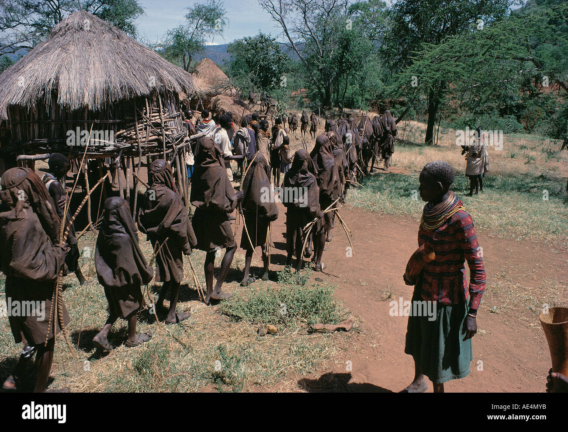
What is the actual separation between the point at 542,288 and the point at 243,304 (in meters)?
4.53

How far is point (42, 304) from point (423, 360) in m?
3.05

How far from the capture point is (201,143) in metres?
4.77

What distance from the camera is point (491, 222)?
349 inches

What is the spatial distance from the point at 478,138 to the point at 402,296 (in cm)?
775

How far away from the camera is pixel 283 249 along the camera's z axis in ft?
24.1

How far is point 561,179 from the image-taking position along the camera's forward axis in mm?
14578

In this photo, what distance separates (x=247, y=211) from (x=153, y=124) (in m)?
3.69

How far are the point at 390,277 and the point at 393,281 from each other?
0.48ft

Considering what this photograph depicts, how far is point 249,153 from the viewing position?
31.6ft

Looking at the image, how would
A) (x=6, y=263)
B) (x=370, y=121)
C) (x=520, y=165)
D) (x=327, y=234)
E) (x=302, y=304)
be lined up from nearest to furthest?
(x=6, y=263)
(x=302, y=304)
(x=327, y=234)
(x=370, y=121)
(x=520, y=165)

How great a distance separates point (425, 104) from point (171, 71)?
66.4 feet

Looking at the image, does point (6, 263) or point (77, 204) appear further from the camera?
point (77, 204)

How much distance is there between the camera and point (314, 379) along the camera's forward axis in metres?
3.69

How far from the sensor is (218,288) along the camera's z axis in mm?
5070

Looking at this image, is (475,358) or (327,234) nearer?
(475,358)

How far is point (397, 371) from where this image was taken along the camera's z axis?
3.81 metres

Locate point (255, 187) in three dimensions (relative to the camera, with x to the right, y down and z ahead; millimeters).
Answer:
(-388, -394, 5281)

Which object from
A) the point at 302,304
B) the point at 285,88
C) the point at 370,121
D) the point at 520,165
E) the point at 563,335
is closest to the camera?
the point at 563,335

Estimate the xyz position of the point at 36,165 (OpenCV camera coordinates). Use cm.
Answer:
(-804, -163, 1248)

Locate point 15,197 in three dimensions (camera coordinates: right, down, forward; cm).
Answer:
(-195, -14, 279)

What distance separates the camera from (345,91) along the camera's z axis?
29.5 metres
